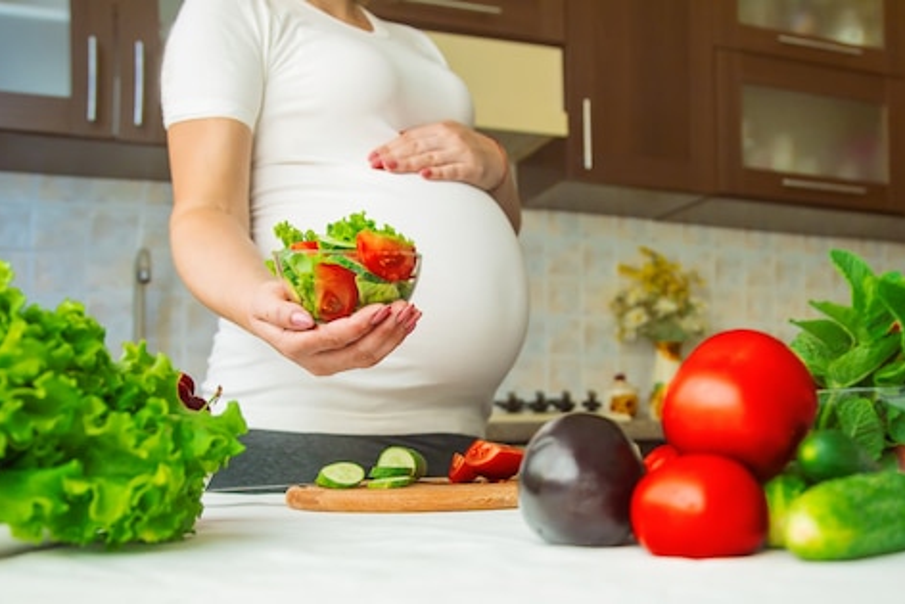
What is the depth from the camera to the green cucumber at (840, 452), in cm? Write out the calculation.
Edge pixels: (795, 461), (874, 461)
Real size across the line of sight ≈ 3.8 cm
Apparent size = 874 - 795 = 79 px
Focal length ≈ 1170 px
Depth = focal length * real size / apparent size = 1170 * 3.8 / 79 = 56.3 cm
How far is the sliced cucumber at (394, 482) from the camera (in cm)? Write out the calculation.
Edge pixels: (365, 485), (416, 479)
Real size across the line of sight ≈ 3.8 cm
Apparent size = sqrt((416 - 365)^2 + (485 - 479)^2) = 51 px
Depth = focal length * real size / apparent size = 1170 * 3.8 / 51 = 87.2 cm
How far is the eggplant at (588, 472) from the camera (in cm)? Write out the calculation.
Edge pixels: (580, 413), (580, 546)
Real size across the line of sight ≈ 6.6 cm
Apparent size = 546 - 413 = 133 px
Depth = focal length * real size / apparent size = 1170 * 6.6 / 133 = 58.1 cm
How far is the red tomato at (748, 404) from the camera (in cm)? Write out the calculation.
Edge pixels: (674, 375), (812, 423)
Real size across the line of sight ≈ 7.3 cm
Apparent size = sqrt((812 - 674)^2 + (423 - 375)^2) = 146 px
Depth = focal length * real size / apparent size = 1170 * 7.3 / 146 = 58.5 cm
